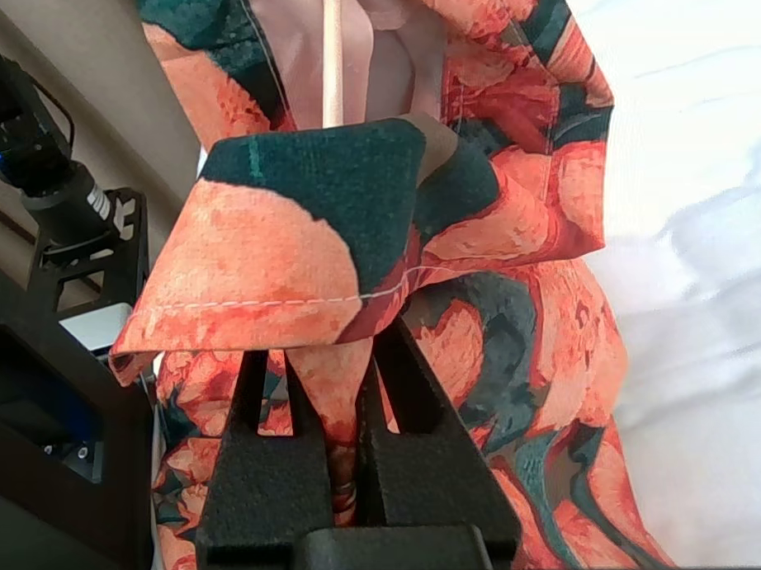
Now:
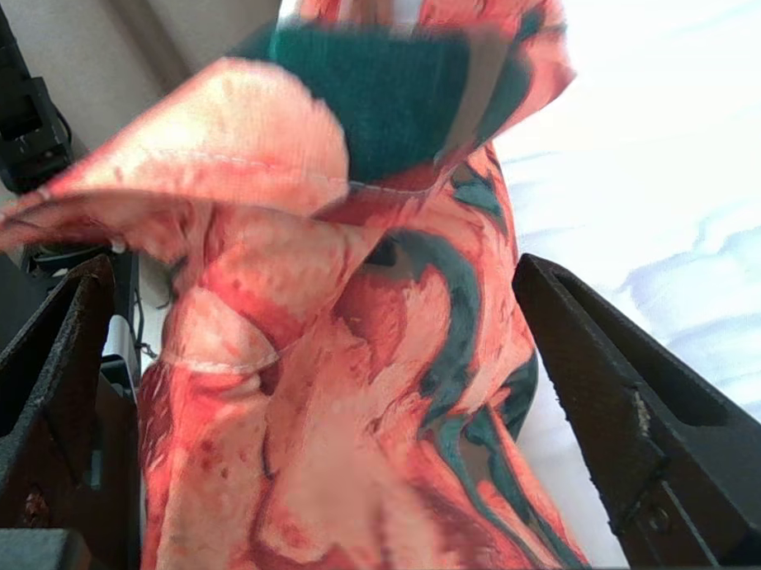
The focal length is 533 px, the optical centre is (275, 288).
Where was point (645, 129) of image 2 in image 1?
[685, 50]
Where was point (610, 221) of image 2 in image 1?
[643, 159]
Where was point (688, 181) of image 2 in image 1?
[739, 103]
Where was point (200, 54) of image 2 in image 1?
hidden
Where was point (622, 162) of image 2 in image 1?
[658, 91]
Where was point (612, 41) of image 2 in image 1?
out of view
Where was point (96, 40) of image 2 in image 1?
[101, 25]
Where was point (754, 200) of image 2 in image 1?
out of view
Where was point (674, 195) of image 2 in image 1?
[721, 121]
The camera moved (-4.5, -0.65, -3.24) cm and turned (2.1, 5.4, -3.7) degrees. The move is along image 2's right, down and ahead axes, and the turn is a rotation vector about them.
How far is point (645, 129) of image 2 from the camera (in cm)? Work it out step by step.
In image 1: (685, 50)
Lens distortion: small
Corrected for the turn = (685, 50) rotated by (-2.1, -5.4, 3.7) degrees = (618, 111)
Shift in x = 618 − 645 = -27 px
Pixels from centre = 618 − 275 = 343 px
Depth = (focal length × move right − pixels from centre × move ahead) ÷ shift = (533 × (-4.5) − 343 × (-3.24)) ÷ (-27) = (-2398.5 − (-1111.32)) ÷ (-27) = -1287.18 ÷ (-27) = 47.7 cm
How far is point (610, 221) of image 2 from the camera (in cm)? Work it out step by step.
In image 1: (643, 159)
Lens distortion: small
Corrected for the turn = (643, 159) rotated by (-2.1, -5.4, 3.7) degrees = (577, 207)
Shift in x = 577 − 610 = -33 px
Pixels from centre = 577 − 275 = 302 px
Depth = (focal length × move right − pixels from centre × move ahead) ÷ shift = (533 × (-4.5) − 302 × (-3.24)) ÷ (-33) = (-2398.5 − (-978.48)) ÷ (-33) = -1420.02 ÷ (-33) = 43.0 cm
